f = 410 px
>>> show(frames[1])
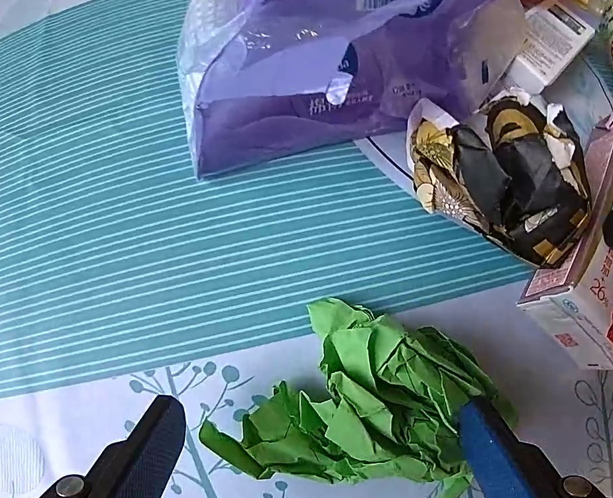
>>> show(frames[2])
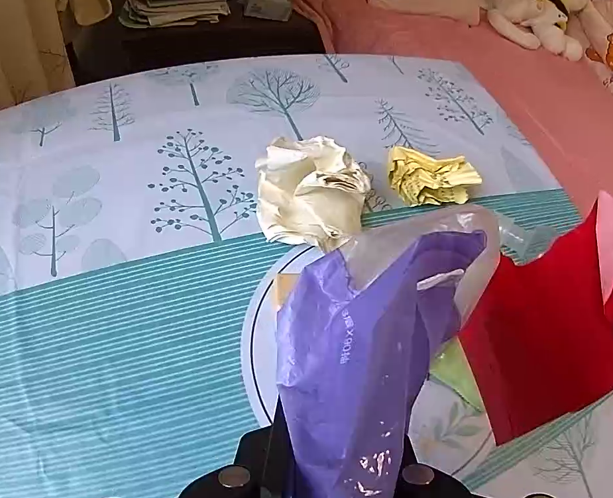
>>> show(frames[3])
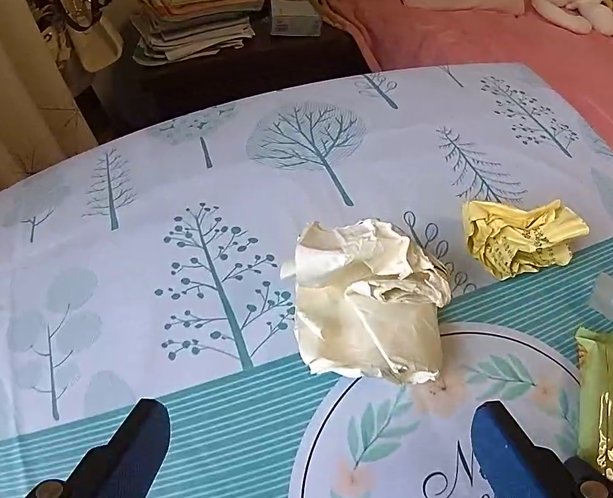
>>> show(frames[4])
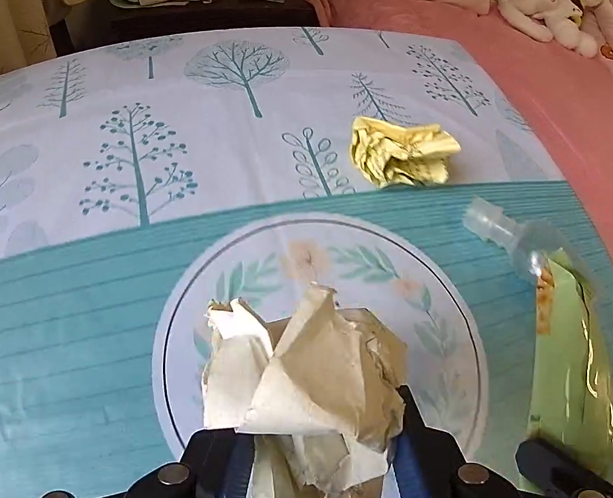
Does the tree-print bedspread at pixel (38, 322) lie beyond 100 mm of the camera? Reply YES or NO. YES.
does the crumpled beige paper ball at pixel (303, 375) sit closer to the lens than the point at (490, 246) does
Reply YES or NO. YES.
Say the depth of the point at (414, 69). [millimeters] 402
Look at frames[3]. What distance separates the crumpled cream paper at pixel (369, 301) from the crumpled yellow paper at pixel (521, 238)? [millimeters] 107
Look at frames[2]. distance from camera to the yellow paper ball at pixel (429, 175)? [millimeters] 315
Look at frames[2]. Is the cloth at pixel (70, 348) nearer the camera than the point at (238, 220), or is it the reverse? cloth at pixel (70, 348)
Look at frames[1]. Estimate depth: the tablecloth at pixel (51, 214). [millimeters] 186
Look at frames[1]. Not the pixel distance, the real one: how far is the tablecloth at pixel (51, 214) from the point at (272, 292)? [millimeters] 127
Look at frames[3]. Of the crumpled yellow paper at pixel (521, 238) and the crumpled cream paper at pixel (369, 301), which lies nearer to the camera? crumpled cream paper
